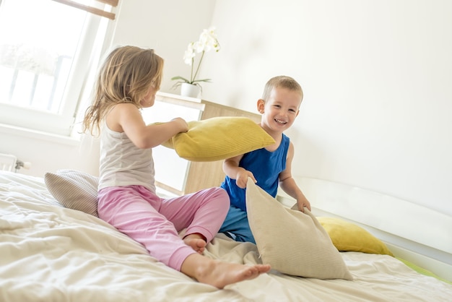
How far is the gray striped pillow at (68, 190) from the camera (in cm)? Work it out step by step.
Endpoints: (44, 181), (97, 197)
Physical size ≈ 16.4 cm
Size in pixels = sqrt((97 - 44)^2 + (197 - 181)^2) = 55 px
Focal length ≈ 460 px
Depth = focal length * physical size / size in pixels = 460 * 16.4 / 55 = 137.2 cm
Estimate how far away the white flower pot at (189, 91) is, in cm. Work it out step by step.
Endpoints: (180, 90), (200, 90)
Physical size ≈ 13.6 cm
Size in pixels = 200 - 180 = 20 px
Depth = focal length * physical size / size in pixels = 460 * 13.6 / 20 = 312.8 cm
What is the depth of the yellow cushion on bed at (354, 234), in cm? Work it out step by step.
Endpoints: (324, 228), (392, 254)
Physical size ≈ 30.1 cm
Size in pixels = sqrt((392 - 324)^2 + (254 - 228)^2) = 73 px
Depth = focal length * physical size / size in pixels = 460 * 30.1 / 73 = 189.7 cm
